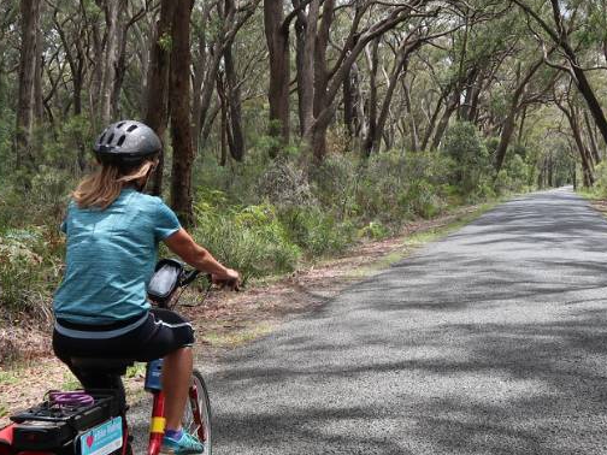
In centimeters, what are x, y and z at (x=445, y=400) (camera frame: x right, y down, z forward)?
(91, 110, 484)

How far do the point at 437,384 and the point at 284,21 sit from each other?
53.0 feet

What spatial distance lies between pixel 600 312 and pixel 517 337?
1.41 m

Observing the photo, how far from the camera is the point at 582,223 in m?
19.9

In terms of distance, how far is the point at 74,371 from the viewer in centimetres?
297

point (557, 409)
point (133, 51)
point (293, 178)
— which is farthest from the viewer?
point (133, 51)

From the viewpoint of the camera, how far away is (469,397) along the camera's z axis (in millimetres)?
4866

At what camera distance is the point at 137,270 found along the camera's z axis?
3.02 m

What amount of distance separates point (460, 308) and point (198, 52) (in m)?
28.6

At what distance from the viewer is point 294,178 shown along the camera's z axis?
16.0 m

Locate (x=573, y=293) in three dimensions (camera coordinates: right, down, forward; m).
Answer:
(3.09, 0.75, 8.57)

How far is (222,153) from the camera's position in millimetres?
41324

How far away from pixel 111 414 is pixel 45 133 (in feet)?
65.9

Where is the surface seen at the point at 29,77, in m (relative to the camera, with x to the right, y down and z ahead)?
(-7.24, -3.98, 21.17)

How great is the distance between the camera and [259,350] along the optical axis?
6.64 m

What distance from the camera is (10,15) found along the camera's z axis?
3692 cm

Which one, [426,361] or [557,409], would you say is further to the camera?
[426,361]

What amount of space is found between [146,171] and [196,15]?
26947mm

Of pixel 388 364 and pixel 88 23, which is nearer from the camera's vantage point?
pixel 388 364

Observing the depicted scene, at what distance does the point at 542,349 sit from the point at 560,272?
4464 mm

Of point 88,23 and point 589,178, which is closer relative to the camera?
point 88,23

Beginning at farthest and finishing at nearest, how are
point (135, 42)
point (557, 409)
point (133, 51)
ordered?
point (133, 51)
point (135, 42)
point (557, 409)

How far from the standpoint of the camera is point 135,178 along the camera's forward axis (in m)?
3.08
